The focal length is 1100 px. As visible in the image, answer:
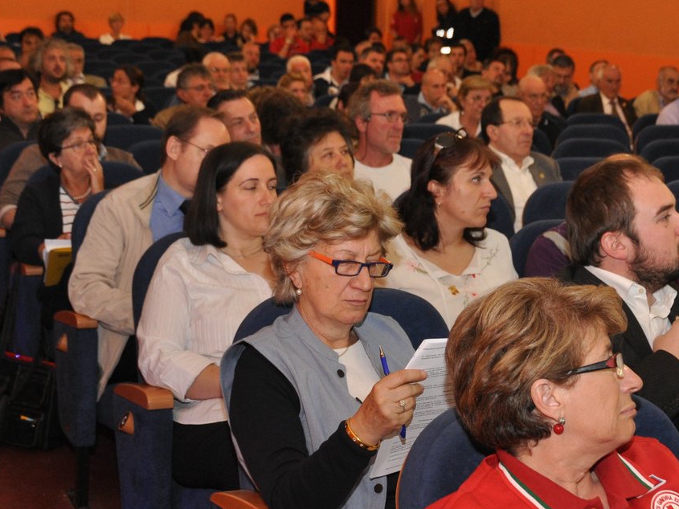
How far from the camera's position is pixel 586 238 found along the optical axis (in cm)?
257

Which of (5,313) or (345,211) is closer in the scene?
(345,211)

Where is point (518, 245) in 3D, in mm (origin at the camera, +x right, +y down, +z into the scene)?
(595, -30, 3641)

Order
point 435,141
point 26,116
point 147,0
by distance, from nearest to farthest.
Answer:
1. point 435,141
2. point 26,116
3. point 147,0

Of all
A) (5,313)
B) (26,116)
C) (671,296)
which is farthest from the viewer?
(26,116)

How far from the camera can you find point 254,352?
2.06m

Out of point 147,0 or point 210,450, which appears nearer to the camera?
point 210,450

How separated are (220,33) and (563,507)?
1658 centimetres

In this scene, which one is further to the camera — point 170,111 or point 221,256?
point 170,111

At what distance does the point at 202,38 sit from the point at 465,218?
12819mm

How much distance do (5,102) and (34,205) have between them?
180 cm

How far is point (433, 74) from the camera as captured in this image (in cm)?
851

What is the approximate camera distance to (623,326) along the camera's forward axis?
163 centimetres

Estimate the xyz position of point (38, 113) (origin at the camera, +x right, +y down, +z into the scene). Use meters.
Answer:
(-1.60, -0.75, 5.96)

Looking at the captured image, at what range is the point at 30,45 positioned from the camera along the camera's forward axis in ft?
34.4

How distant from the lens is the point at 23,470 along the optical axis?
3.77 meters

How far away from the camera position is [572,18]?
14045mm

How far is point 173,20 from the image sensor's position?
17332 millimetres

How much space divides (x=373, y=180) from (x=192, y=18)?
11747mm

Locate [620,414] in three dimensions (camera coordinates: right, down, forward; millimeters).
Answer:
(402, 229, 1553)

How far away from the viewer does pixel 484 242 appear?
3.30m

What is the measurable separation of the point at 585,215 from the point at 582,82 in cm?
1200

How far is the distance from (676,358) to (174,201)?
73.0 inches
